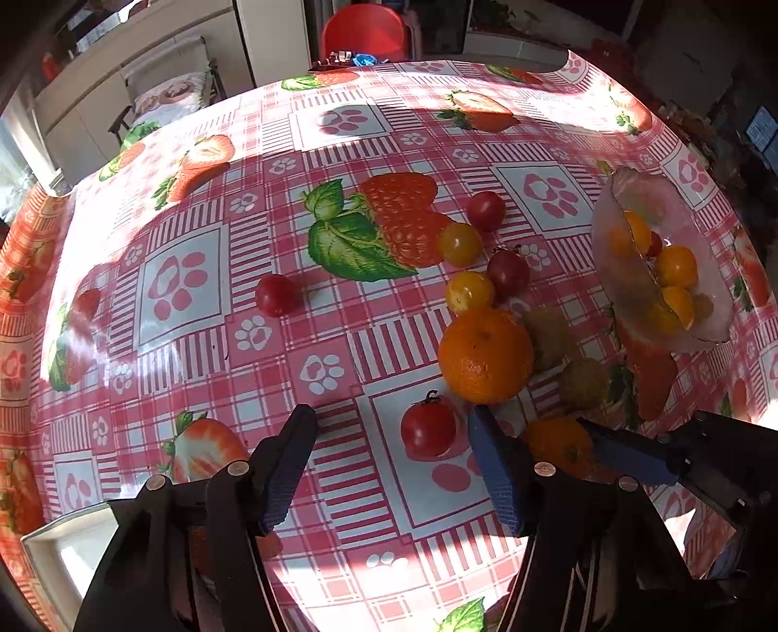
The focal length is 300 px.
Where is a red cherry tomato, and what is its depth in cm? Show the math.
Location: (428, 426)
Opposite edges: (405, 447), (453, 409)
Span in pixels = √((453 − 405)² + (447 − 409)²) = 61 px
Physical span ≈ 2.3 cm
Depth = focal length × physical span ÷ span in pixels = 300 × 2.3 ÷ 61 = 11.3 cm
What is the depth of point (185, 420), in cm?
11.7
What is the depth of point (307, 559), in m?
0.100
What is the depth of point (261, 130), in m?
0.196
